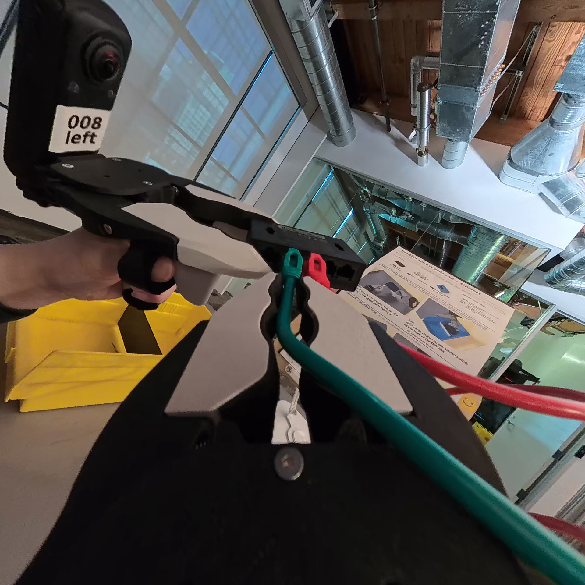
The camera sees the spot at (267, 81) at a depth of 2.88m.
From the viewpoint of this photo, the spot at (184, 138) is 2.61m away.
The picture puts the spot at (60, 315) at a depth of 0.41m.
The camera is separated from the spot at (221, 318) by 0.10m.
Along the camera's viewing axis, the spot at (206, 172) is 2.97m out.
